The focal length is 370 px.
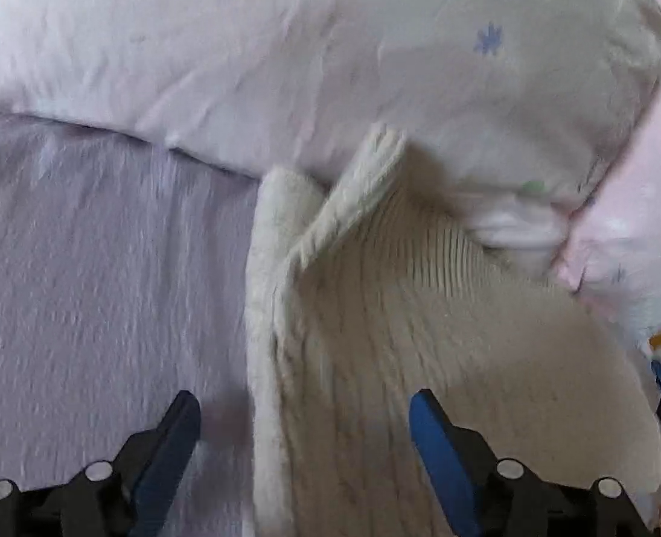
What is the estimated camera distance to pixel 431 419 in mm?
105

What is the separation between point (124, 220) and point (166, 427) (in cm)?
10.2

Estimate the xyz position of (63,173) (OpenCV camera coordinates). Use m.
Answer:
(-0.128, -0.051, 0.144)

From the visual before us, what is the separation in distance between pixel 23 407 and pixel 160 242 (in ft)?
0.30

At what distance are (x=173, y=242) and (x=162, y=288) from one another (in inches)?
0.97

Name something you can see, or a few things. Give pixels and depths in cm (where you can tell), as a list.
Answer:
- lavender bed sheet (6,285): 10.2 cm
- cream cable-knit sweater (369,368)

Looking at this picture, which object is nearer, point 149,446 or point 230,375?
point 149,446

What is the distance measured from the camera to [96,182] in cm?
15.2

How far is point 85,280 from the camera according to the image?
12.4 cm

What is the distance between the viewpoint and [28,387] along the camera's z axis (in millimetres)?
89

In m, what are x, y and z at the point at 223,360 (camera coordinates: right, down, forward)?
(-0.041, 0.035, 0.136)

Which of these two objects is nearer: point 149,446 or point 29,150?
point 149,446

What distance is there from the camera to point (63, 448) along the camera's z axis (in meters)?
0.09

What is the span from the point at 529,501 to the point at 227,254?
15.1cm

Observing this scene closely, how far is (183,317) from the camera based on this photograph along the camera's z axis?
138mm

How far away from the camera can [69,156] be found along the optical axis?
15.1cm

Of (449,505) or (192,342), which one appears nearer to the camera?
(449,505)

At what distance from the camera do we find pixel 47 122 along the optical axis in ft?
0.51
